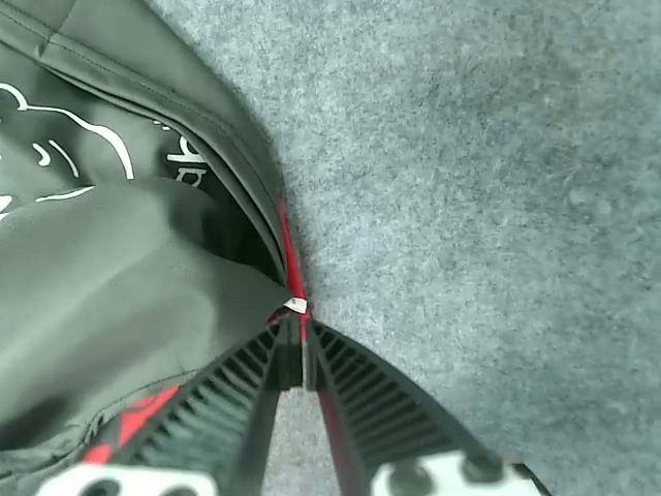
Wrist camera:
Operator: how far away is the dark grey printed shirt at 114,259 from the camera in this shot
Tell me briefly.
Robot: The dark grey printed shirt at 114,259 lies at roughly 0.170 meters from the camera.
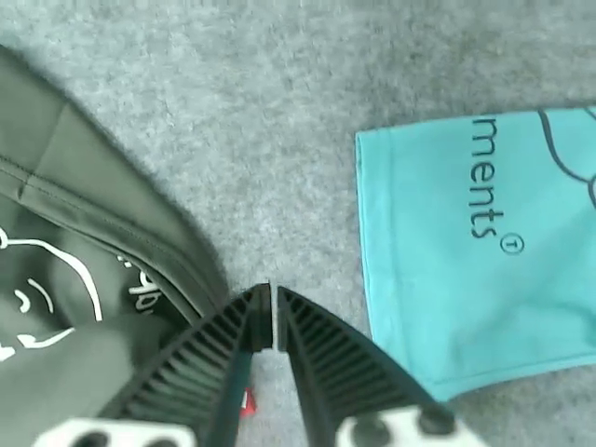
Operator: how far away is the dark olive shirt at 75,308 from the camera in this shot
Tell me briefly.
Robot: The dark olive shirt at 75,308 lies at roughly 0.207 meters from the camera.
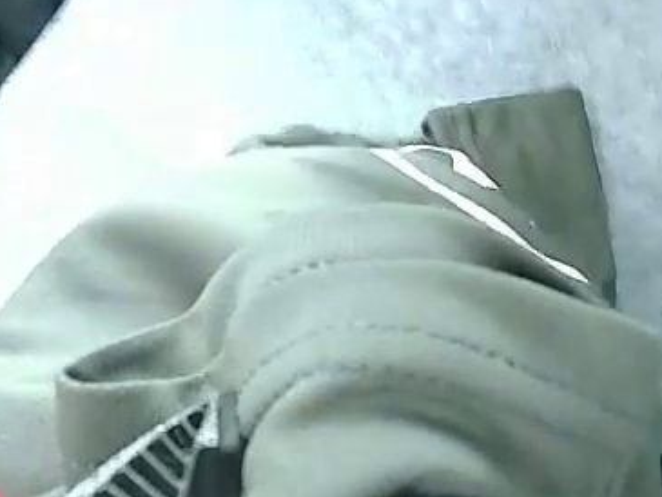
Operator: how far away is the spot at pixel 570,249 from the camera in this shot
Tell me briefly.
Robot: The spot at pixel 570,249 lies at roughly 0.327 meters from the camera.
